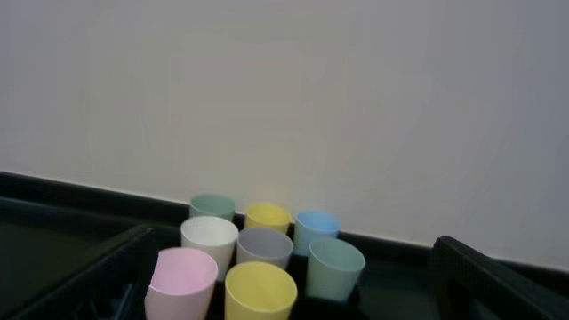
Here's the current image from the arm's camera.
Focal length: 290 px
depth from camera for the pink cup at (x=182, y=282) The depth is 32.6 cm.
how far away is the spot at pixel (x=248, y=230) from the pink cup at (x=182, y=282) That's roughly 10.5 cm.
Estimate the real-world distance between the spot at pixel (x=423, y=281) and the spot at pixel (x=24, y=94). I'd say 74.8 cm.
Tell me the distance between the spot at pixel (x=440, y=233) and the spot at pixel (x=423, y=210). It comes to 6.1 cm.
So how far away from us is the spot at pixel (x=248, y=230) in this picture? Roughly 39.5 cm.
What's the distance to the spot at pixel (x=423, y=281) from the camera position? It's roughly 49.3 cm from the lens.
From the camera, how far is the spot at pixel (x=24, y=94)? Maybe 47.9 cm.
